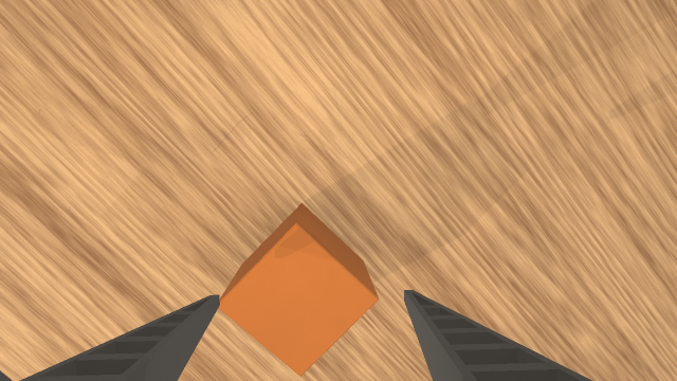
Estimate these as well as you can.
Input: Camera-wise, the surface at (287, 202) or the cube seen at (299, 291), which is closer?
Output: The cube seen at (299, 291) is nearer.
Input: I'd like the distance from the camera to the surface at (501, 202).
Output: About 7.7 inches from the camera.
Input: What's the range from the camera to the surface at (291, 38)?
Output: 6.9 inches.
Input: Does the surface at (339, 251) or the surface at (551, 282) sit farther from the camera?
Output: The surface at (551, 282) is more distant.
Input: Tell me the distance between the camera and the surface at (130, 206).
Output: Roughly 7.1 inches.
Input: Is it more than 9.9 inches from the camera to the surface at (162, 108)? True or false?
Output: false
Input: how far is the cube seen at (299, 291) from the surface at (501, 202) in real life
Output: ~5.3 inches
